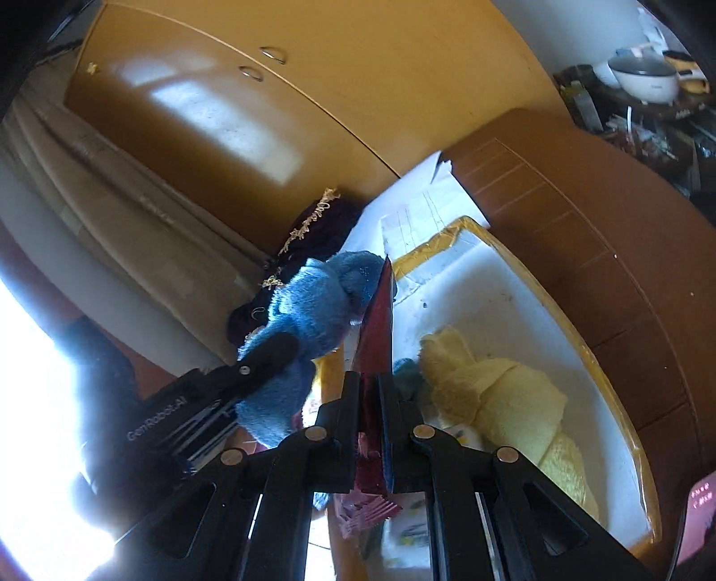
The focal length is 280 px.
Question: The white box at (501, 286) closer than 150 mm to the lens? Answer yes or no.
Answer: no

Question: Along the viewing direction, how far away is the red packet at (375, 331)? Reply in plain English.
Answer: I'd estimate 149 mm.

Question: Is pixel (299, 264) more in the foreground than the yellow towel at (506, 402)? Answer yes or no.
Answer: no

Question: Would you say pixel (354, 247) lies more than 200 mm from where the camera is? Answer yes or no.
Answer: yes

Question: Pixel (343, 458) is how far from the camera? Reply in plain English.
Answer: Approximately 74 mm.

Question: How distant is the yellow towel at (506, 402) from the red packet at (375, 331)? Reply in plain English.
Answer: ~80 mm

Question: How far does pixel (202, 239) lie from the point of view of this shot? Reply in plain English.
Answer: 584 mm, roughly.

